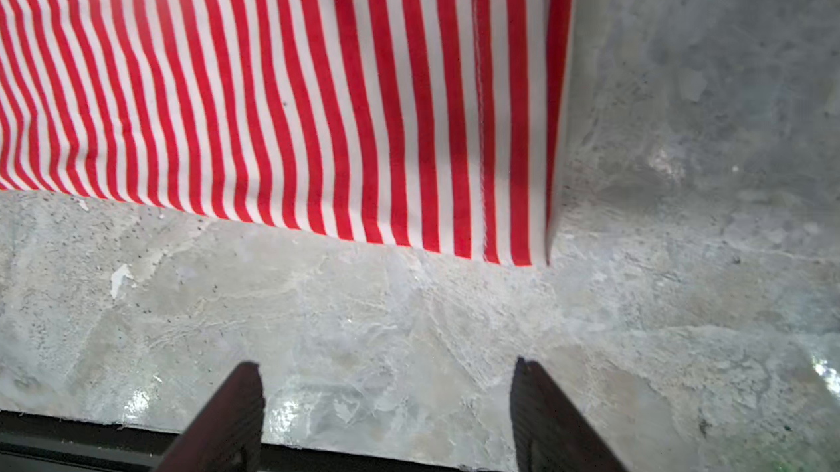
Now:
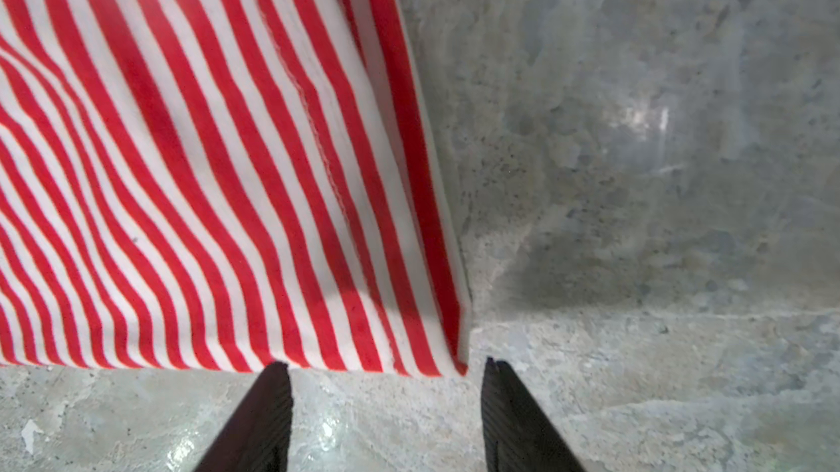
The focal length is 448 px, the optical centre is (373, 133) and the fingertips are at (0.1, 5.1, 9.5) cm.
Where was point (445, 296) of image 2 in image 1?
[550, 199]
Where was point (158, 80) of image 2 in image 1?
out of view
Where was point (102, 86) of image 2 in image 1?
out of view
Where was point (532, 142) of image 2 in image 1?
[665, 72]
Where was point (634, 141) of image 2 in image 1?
[753, 85]
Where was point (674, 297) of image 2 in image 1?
[754, 231]
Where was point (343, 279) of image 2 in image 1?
[459, 168]
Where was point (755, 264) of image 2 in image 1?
[832, 211]
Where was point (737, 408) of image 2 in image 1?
[783, 344]
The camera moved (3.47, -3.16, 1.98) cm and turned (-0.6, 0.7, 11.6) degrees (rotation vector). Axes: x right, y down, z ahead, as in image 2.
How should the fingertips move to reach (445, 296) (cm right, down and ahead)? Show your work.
Match in image 1: (550, 199)
Lens distortion: small
With the camera's turn undone = (550, 199) rotated by (0.6, -0.7, -11.6) degrees = (553, 158)
Shift in y = 158 − 296 = -138 px
Pixels from centre = 158 − 133 = 25 px
Depth = (focal length × move down − pixels from centre × move ahead) ÷ shift = (448 × (-3.16) − 25 × 1.98) ÷ (-138) = (-1415.68 − 49.5) ÷ (-138) = -1465.18 ÷ (-138) = 10.6 cm
Right of the camera ≈ 1.7 cm
Down from the camera ≈ 3.6 cm
Offset = (right, down, depth) − fingertips = (1.7, 3.6, 10.6) − (0.1, 5.1, 9.5) = (1.6, -1.5, 1.1) cm
Is that point where the fingertips would close? no
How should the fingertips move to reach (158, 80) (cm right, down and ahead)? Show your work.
Match in image 1: out of view, so can't triangulate
Depth by eye ≈ 10.2 cm
Right of the camera = (x − centre x) × depth ÷ focal length = (158 − 373) × 10.2 ÷ 448 = -4.9 cm
Down from the camera = (y − centre y) × depth ÷ focal length = (80 − 133) × 10.2 ÷ 448 = -1.2 cm
Offset = (right, down, depth) − fingertips = (-4.9, -1.2, 10.2) − (0.1, 5.1, 9.5) = (-5.0, -6.3, 0.7) cm
Is that point where the fingertips would close? no
